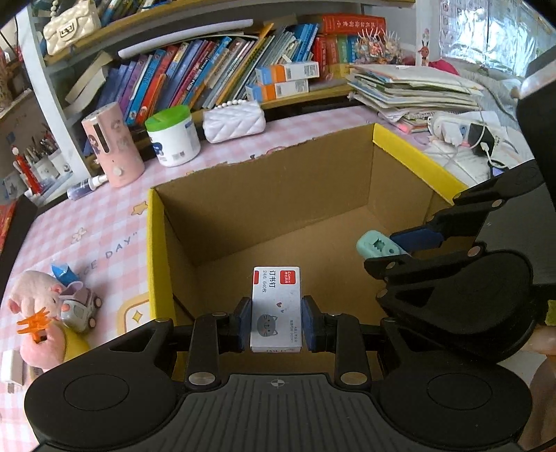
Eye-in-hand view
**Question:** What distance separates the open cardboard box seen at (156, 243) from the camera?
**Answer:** About 174 millimeters

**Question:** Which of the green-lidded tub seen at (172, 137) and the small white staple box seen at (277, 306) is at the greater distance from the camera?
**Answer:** The green-lidded tub

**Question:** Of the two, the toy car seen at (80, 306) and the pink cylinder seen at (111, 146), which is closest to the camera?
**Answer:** The toy car

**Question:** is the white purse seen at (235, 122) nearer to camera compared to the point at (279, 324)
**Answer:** No

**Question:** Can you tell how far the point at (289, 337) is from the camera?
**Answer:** About 137 millimeters

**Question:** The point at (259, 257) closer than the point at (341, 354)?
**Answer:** No

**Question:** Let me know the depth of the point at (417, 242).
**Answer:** About 174 millimeters

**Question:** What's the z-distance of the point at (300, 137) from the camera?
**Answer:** About 496 millimeters

